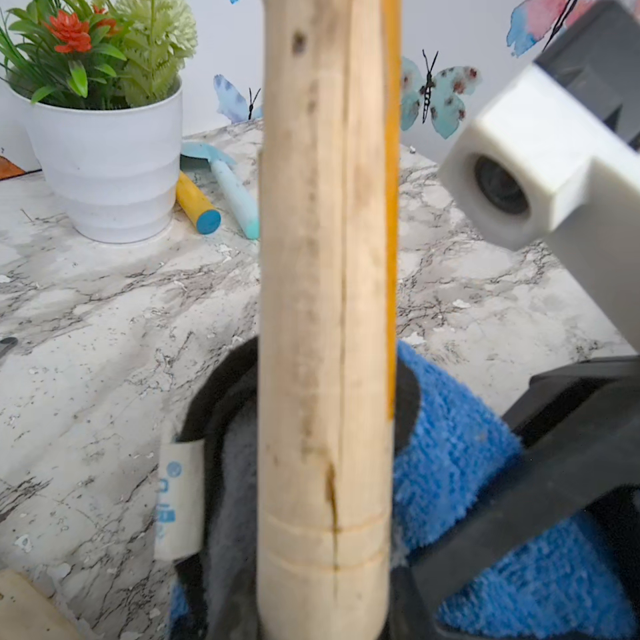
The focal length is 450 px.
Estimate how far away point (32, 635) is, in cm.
18.8
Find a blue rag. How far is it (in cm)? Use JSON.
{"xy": [554, 589], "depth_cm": 9.1}
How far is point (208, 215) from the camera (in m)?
0.413
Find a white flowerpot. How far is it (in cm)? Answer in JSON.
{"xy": [105, 153], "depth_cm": 33.1}
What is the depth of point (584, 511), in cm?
9.4
